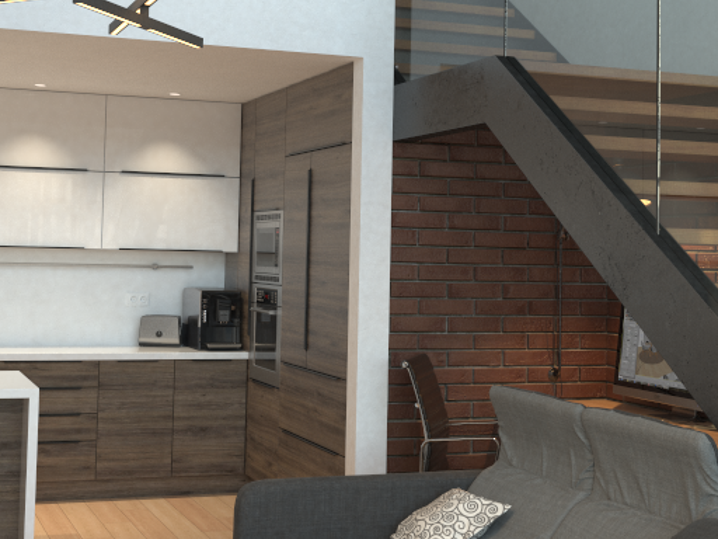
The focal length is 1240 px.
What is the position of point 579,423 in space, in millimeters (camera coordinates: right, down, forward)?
(717, 496, 4120)

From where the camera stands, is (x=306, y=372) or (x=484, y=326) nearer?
(x=484, y=326)

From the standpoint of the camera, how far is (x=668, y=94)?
13.1 feet

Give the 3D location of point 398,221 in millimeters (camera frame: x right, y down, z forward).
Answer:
(191, -234, 5988)

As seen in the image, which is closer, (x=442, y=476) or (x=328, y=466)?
(x=442, y=476)

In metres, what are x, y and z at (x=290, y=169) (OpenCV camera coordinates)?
(-0.38, -0.56, 6.90)

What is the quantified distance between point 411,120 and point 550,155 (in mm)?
1294

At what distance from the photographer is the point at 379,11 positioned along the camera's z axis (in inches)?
233

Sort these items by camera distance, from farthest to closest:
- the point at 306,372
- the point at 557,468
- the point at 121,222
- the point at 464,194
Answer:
the point at 121,222 > the point at 306,372 > the point at 464,194 > the point at 557,468

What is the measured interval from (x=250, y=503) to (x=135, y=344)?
3.73 metres

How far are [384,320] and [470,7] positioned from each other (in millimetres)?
1564

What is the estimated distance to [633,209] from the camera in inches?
163

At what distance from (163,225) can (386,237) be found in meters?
2.17

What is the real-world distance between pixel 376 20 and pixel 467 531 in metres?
2.66

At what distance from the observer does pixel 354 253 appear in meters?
5.98

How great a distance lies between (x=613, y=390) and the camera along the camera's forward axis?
6013 millimetres

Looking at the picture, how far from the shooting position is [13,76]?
680cm

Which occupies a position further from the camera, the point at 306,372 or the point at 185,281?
the point at 185,281

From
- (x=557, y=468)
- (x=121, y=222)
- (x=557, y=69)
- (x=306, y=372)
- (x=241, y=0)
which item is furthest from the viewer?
(x=121, y=222)

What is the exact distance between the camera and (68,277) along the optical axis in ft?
25.5

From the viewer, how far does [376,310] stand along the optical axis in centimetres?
595

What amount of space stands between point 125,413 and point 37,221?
126 cm

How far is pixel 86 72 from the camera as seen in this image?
6581mm
